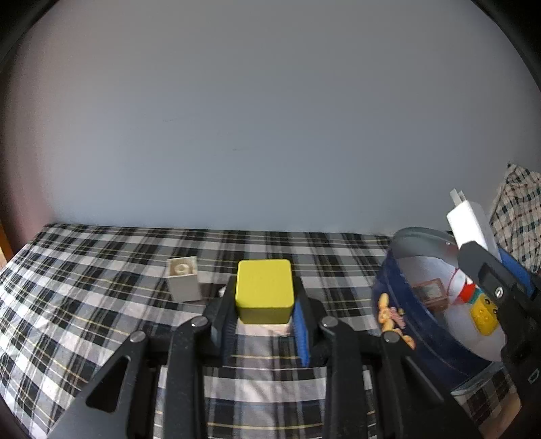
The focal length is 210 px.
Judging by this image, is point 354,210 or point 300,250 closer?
point 300,250

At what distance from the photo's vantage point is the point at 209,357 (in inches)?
2.58

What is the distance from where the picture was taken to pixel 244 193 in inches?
12.92

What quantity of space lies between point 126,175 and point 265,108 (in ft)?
0.850

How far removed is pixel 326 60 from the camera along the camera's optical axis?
224mm

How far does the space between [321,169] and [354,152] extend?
65 millimetres

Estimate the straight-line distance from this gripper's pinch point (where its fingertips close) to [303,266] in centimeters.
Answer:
16.1

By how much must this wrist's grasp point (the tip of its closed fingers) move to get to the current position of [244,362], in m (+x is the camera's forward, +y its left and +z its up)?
(0.025, 0.017, -0.081)

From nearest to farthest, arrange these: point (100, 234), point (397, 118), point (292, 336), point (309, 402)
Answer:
point (309, 402)
point (292, 336)
point (397, 118)
point (100, 234)

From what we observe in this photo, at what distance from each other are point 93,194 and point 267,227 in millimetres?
360

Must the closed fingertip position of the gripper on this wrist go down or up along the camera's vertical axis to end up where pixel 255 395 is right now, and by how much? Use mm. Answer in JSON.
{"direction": "down", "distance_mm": 98}

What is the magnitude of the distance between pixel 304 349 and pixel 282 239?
271mm

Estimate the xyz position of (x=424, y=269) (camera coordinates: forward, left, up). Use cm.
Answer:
(26.4, -26.6, -6.4)

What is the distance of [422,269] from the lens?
0.870ft

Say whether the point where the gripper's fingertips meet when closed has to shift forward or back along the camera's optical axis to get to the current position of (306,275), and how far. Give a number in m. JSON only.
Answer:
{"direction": "forward", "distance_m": 0.136}

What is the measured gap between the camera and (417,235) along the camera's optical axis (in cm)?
27.0

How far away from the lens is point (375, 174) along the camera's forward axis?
31.9cm

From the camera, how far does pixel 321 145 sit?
29.5cm

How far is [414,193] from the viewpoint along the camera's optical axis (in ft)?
1.111

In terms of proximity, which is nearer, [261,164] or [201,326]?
[201,326]

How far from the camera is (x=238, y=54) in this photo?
0.219 metres

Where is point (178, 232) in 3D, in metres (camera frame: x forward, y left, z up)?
(0.333, 0.146, -0.003)

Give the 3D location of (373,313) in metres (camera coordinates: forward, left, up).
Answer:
(0.205, -0.128, -0.097)

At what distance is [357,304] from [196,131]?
0.327 metres

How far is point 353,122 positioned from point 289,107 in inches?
4.13

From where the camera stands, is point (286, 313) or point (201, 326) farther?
point (286, 313)

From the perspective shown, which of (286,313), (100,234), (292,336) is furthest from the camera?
(100,234)
